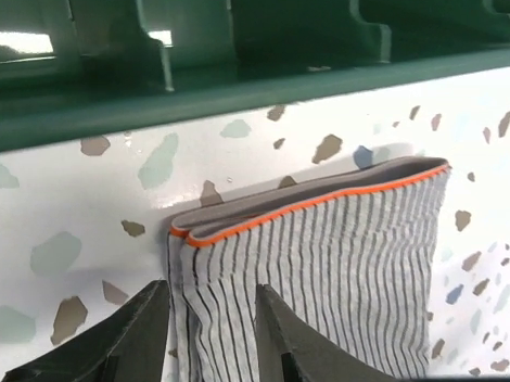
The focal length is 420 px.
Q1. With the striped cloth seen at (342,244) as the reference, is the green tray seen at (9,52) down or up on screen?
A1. up

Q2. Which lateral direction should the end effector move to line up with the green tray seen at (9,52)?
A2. left

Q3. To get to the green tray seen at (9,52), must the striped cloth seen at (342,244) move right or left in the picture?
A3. left

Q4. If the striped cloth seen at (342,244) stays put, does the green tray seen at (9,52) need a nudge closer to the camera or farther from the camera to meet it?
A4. farther

